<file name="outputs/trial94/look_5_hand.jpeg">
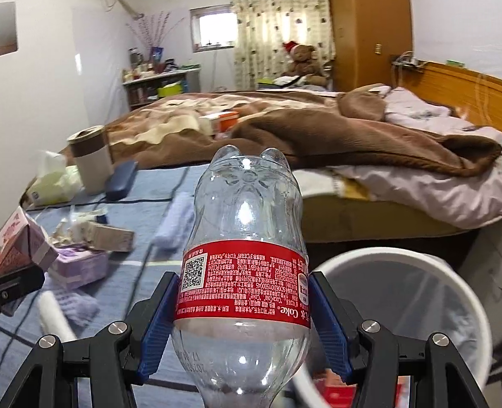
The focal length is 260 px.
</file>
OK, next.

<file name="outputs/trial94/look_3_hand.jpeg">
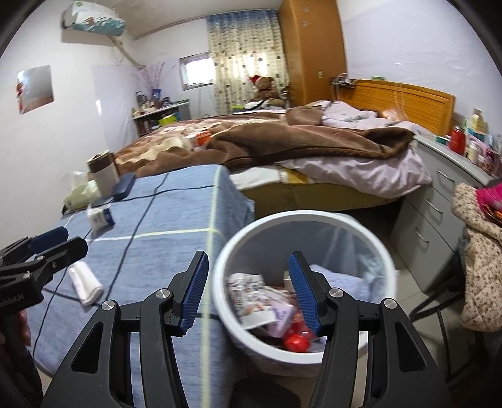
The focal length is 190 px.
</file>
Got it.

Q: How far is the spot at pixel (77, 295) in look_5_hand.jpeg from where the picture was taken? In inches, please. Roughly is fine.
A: 9 inches
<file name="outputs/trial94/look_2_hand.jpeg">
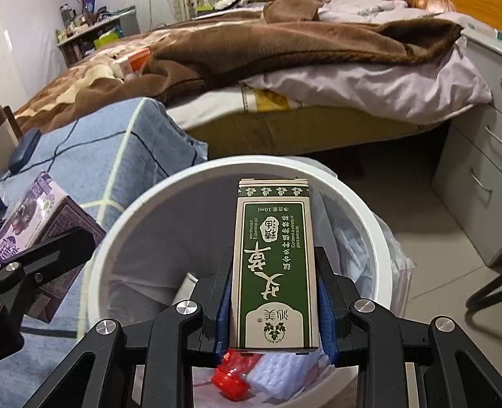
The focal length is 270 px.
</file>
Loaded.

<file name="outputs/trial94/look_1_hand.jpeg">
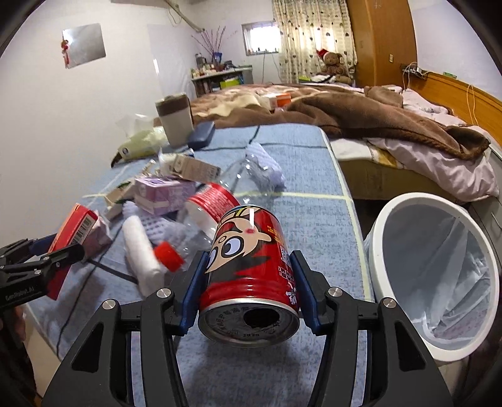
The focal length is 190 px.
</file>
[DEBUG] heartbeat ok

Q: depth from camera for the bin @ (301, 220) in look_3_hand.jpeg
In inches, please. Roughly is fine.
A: 12 inches
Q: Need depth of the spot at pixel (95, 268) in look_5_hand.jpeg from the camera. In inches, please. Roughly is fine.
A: 10 inches
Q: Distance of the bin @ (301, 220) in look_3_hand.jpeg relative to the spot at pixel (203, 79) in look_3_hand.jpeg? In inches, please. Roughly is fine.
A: 109 inches
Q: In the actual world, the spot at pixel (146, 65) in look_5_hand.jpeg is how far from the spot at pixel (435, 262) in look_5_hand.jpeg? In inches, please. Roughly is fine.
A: 112 inches
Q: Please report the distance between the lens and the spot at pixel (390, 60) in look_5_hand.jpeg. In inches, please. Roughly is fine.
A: 62 inches
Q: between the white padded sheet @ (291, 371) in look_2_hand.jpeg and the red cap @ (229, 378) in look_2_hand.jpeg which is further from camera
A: the red cap
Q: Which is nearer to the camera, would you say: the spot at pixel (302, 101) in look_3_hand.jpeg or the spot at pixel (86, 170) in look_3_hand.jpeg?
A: the spot at pixel (86, 170) in look_3_hand.jpeg
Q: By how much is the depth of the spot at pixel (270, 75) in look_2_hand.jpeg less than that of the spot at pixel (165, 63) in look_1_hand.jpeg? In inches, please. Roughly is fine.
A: 38 inches
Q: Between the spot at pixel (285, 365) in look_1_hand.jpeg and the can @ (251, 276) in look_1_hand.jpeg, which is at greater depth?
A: the spot at pixel (285, 365) in look_1_hand.jpeg
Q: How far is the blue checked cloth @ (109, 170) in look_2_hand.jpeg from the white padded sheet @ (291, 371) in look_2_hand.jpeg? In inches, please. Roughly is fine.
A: 12 inches
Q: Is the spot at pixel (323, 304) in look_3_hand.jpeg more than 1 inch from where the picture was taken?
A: yep
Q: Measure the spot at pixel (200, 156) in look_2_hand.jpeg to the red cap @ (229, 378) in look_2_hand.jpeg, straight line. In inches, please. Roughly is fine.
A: 19 inches
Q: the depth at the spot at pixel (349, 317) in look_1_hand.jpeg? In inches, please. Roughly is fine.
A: 2 inches
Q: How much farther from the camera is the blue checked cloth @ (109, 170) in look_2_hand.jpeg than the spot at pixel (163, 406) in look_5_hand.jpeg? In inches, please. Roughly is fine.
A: 6 inches
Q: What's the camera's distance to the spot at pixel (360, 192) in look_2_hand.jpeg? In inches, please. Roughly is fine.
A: 34 inches
